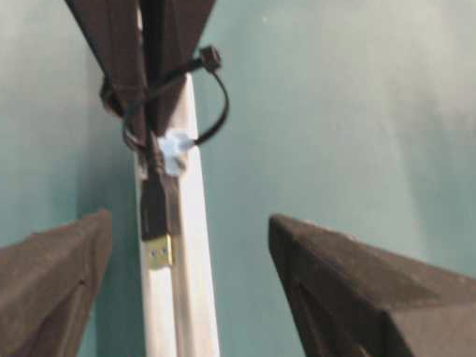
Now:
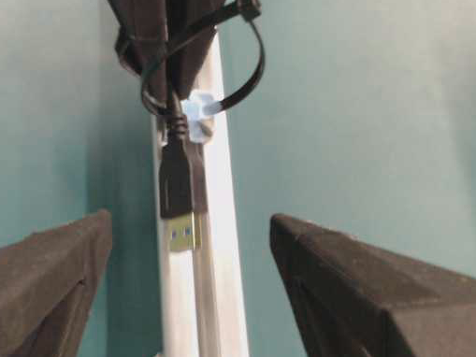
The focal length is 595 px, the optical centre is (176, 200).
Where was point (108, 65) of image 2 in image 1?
[95, 111]
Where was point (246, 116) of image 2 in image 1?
[216, 153]
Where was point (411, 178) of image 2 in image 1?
[362, 204]
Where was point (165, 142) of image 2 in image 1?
[145, 175]
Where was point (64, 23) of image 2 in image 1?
[55, 72]
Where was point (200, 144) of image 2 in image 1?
[176, 176]
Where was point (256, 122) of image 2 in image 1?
[226, 157]
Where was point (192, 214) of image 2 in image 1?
[168, 236]
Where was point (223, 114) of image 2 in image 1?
[196, 150]
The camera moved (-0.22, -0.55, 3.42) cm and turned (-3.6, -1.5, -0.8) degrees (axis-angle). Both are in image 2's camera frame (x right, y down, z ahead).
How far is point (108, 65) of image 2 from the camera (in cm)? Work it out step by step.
Match in image 1: (95, 111)
Lens distortion: small
Corrected for the turn = (95, 111) rotated by (3.6, 1.5, 0.8) degrees = (111, 72)
Parallax in y = 72 - 65 = 7 px, too small to triangulate
Depth by eye ≈ 27.4 cm
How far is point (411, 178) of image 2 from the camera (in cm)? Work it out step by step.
Match in image 1: (362, 204)
Lens distortion: small
Corrected for the turn = (362, 204) rotated by (3.6, 1.5, 0.8) degrees = (380, 169)
Parallax in x = 380 - 411 = -31 px
Pixels from centre = 380 - 176 = 204 px
Depth = (focal length · move right - pixels from centre · move ahead) / parallax = (595 · (-0.22) - 204 · 3.42) / (-31) = (-130.9 - 697.68) / (-31) = -828.58 / (-31) = 26.7 cm
